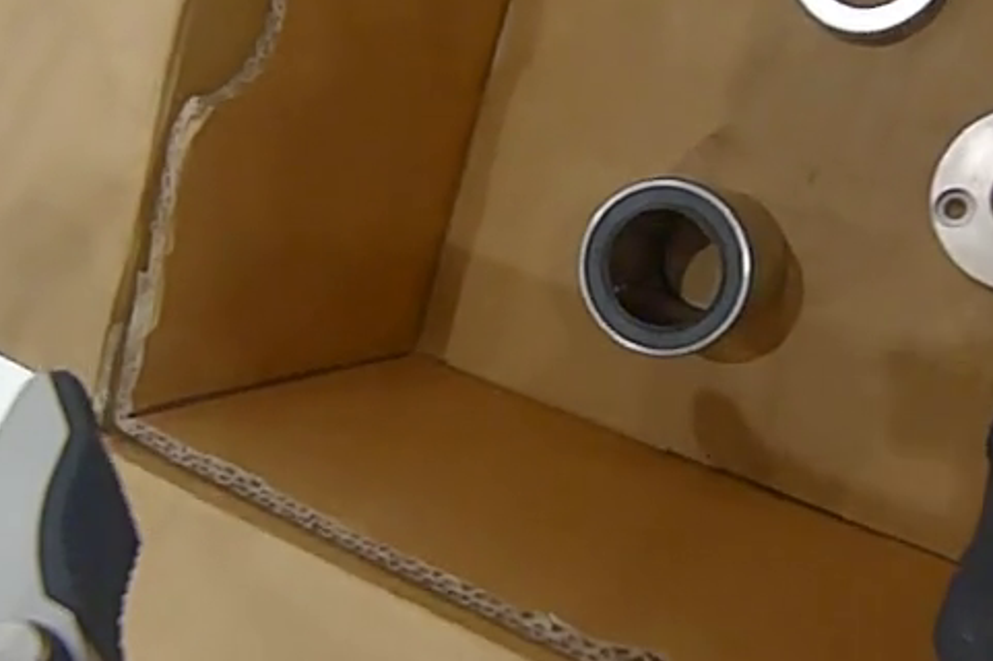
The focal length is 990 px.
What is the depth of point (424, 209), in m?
0.36
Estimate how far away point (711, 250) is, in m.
0.32
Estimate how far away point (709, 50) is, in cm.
34.2
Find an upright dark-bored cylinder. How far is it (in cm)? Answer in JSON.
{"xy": [661, 271], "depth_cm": 31.3}
